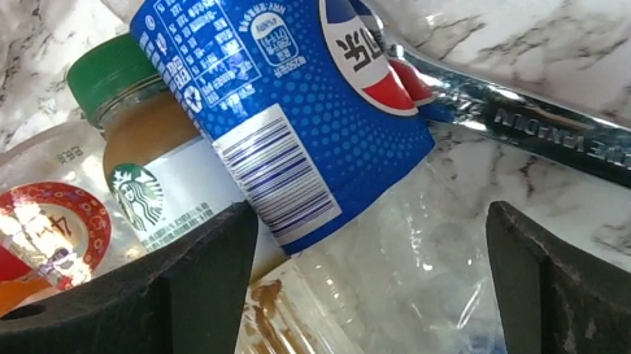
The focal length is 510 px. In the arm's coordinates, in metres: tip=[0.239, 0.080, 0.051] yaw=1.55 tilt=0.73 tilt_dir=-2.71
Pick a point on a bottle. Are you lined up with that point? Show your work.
Bottle: at (40, 200)
Going straight down, the gripper lands at: (413, 180)
Error right in the image ≈ -0.111 m
Error up in the image ≈ 0.001 m
Image right, in the arm's axes = (cos(yaw), sin(yaw)) = (cos(1.55), sin(1.55)) = (0.021, 1.000)
Image up, in the arm's axes = (-sin(yaw), cos(yaw)) = (-1.000, 0.021)
Move = error right * image right + error up * image up = -0.111 * (0.021, 1.000) + 0.001 * (-1.000, 0.021) = (-0.003, -0.111) m
Target = tip + move = (0.239, 0.080) + (-0.003, -0.111) = (0.236, -0.031) m
Distance to move = sqrt((-0.003)^2 + (-0.111)^2) = 0.111 m
Lined up (within 0.02 m)? 0.111 >= 0.02, so no
